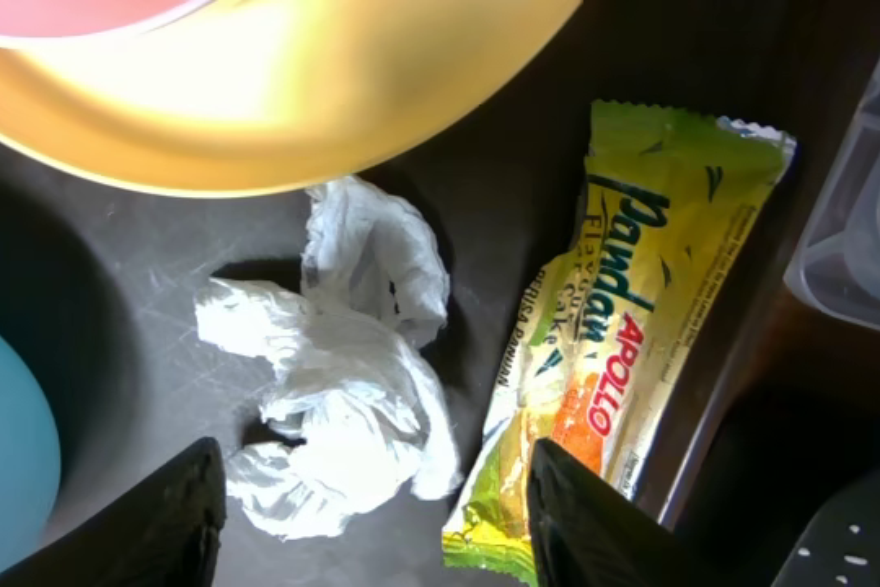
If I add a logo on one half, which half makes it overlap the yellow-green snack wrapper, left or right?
right
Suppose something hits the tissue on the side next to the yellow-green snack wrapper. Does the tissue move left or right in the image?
left
